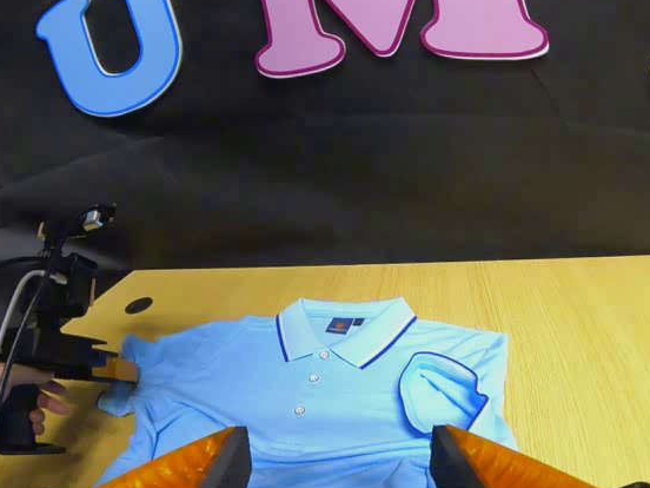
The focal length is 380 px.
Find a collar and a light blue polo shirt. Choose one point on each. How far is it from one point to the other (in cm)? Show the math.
Collar: at (387, 315), depth ~ 45.0 cm
Light blue polo shirt: at (289, 366), depth ~ 40.0 cm
Difference in the image plane ~ 12.8 cm
Depth difference = 45.0 - 40.0 = 5.0 cm
Distance = sqrt(difference in the image plane**2 + depth difference**2) = sqrt(12.8**2 + 5.0**2) = 13.7 cm
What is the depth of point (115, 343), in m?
0.475
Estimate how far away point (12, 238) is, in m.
0.521
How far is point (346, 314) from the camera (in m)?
0.483
